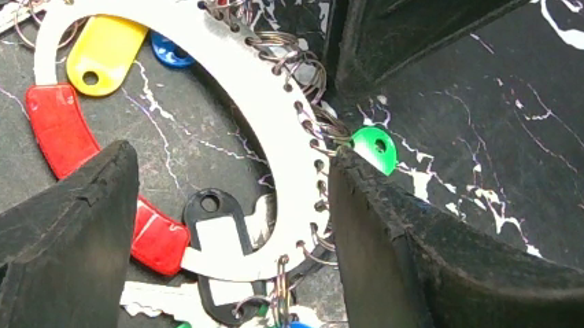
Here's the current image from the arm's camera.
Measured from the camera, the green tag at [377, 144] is 248 mm away.
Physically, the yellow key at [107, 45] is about 32 mm in length.
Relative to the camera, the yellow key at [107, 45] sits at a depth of 226 mm.
